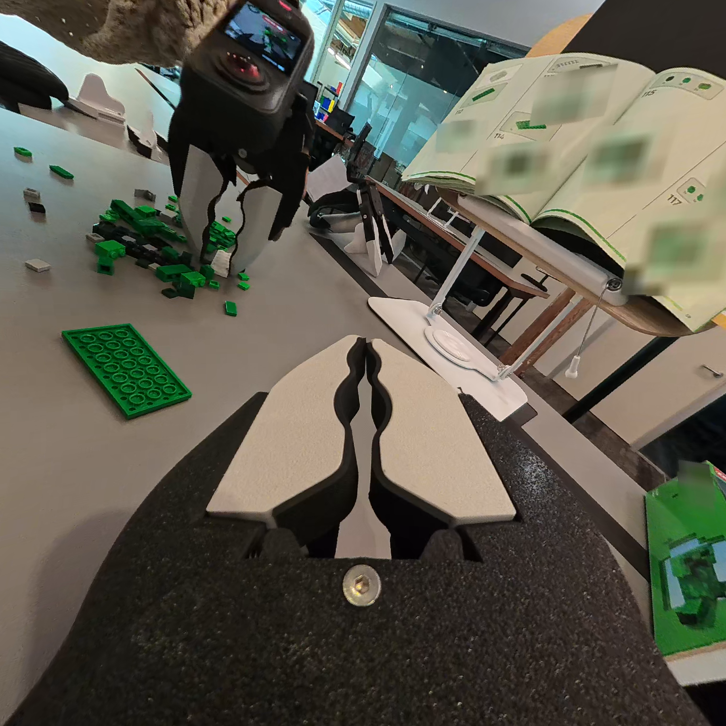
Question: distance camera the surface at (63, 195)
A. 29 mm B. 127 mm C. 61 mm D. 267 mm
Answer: D

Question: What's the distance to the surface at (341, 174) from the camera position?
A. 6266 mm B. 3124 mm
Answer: B

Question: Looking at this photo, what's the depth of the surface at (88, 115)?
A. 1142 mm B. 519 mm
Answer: B

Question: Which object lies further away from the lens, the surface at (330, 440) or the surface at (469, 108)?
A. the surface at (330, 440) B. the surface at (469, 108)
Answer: B

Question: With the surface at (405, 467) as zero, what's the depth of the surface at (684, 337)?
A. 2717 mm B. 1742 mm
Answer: A

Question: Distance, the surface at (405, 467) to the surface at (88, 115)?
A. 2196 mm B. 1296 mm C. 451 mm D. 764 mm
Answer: D

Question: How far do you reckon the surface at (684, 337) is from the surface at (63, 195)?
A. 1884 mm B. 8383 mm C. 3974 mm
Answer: C

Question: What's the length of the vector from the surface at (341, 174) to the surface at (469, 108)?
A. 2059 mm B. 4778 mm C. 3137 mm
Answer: C

